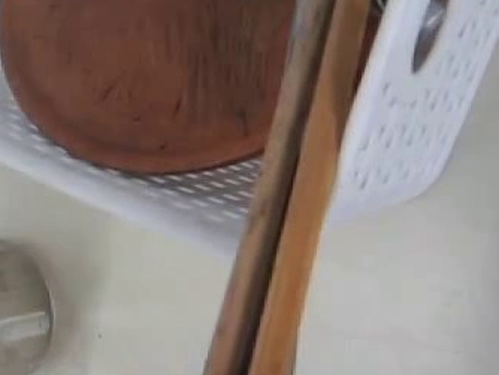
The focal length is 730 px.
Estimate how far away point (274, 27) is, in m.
0.19
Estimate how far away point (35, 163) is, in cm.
18.9
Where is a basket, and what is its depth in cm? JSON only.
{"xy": [422, 103], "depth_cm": 17.2}
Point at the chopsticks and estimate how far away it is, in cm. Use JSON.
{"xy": [280, 268], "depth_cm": 14.0}
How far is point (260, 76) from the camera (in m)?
0.19
